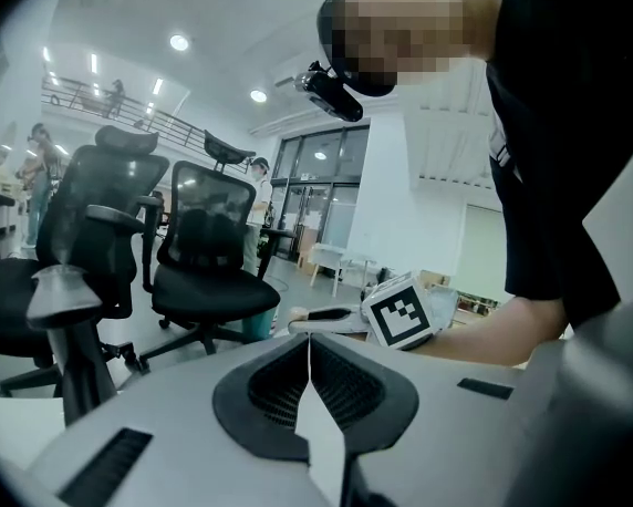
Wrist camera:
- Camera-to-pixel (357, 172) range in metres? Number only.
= 4.24
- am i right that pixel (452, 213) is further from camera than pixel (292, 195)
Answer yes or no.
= no
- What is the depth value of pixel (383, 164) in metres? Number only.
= 3.58
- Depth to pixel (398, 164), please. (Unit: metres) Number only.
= 3.41
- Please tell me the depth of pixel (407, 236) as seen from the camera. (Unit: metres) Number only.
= 3.34
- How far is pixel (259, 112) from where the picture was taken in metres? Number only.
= 4.72
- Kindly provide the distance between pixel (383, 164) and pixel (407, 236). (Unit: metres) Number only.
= 1.79
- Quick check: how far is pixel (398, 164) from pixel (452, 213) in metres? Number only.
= 1.59
